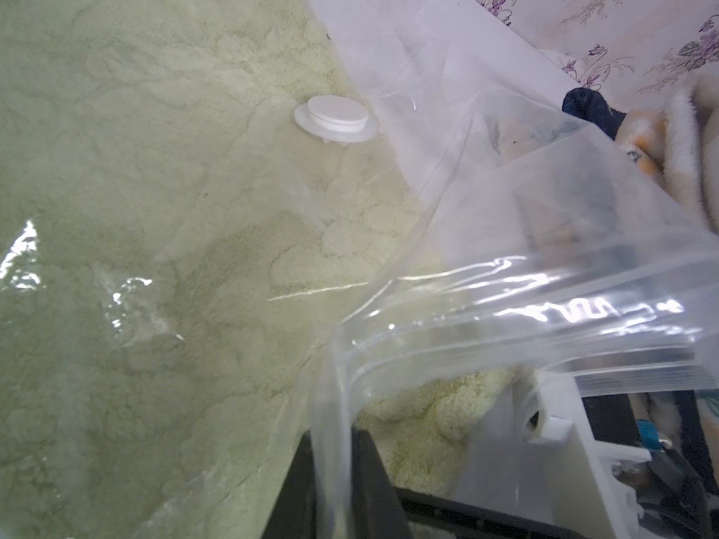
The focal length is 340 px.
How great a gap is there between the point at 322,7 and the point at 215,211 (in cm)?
19.3

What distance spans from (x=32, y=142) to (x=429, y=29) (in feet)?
1.178

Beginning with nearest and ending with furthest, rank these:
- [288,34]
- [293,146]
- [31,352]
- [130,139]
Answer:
[31,352] < [130,139] < [293,146] < [288,34]

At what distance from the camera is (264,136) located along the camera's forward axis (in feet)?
0.622

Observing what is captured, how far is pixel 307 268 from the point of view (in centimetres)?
17.6

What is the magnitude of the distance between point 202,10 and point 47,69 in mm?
91

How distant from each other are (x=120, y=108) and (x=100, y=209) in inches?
1.98

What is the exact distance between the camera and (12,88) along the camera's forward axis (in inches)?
4.98

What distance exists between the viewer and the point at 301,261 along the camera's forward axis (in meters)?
0.176

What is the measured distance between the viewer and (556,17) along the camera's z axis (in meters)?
0.493

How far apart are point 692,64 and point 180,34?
757 millimetres

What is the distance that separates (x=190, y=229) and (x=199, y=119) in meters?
0.060

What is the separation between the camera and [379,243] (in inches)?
8.06

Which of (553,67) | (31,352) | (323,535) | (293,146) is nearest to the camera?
(323,535)

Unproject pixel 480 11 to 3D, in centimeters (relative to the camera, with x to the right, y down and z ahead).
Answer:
(15.5, -31.2, 43.5)

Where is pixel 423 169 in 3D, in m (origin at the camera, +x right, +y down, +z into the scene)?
(0.047, -0.071, 0.257)

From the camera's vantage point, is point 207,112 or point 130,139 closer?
point 130,139

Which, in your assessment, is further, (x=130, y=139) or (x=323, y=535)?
(x=130, y=139)

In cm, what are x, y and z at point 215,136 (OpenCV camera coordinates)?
(-7.7, -6.6, 17.3)

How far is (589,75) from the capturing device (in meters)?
0.575

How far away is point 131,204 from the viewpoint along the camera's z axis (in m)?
0.140

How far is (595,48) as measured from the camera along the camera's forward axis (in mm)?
535

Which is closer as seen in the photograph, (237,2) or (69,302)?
(69,302)
